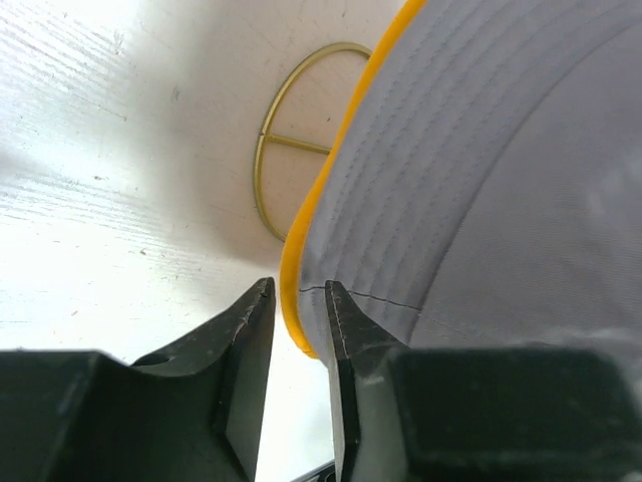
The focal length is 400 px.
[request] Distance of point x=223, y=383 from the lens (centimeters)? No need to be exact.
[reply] 7 centimeters.
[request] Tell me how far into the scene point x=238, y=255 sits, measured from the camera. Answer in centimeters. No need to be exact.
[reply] 26 centimeters.
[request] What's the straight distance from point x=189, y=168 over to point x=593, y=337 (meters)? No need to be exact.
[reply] 0.19 meters.
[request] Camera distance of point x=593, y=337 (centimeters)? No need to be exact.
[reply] 12 centimeters.
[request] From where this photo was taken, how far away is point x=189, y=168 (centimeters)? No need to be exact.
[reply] 21 centimeters.
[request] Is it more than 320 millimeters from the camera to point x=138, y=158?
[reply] No.
